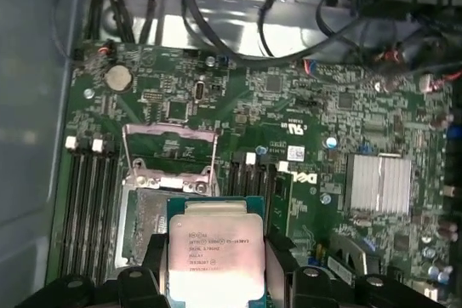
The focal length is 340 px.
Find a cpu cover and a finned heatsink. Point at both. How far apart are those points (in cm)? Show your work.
Cpu cover: pixel (170, 154), depth ≈ 26.7 cm
Finned heatsink: pixel (379, 183), depth ≈ 25.3 cm
Difference across the image ≈ 15.9 cm
Depth difference = 26.7 − 25.3 = 1.4 cm
Total distance = √(difference across the image² + depth difference²) = √(15.9² + 1.4²) = 16.0 cm
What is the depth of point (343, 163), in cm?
26.4
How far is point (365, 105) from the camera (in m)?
0.27
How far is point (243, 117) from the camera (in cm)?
26.6
